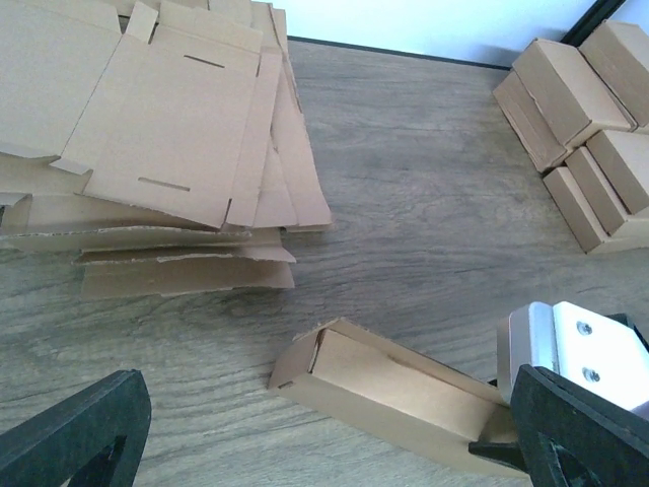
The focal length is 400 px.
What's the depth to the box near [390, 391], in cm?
24.4 centimeters

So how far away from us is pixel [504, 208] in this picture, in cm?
56.7 centimeters

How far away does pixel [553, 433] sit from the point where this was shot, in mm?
79 millimeters

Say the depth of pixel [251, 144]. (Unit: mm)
453 millimeters

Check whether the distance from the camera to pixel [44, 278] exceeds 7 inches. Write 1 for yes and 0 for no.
1

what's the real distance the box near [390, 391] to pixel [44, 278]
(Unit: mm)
296 millimeters

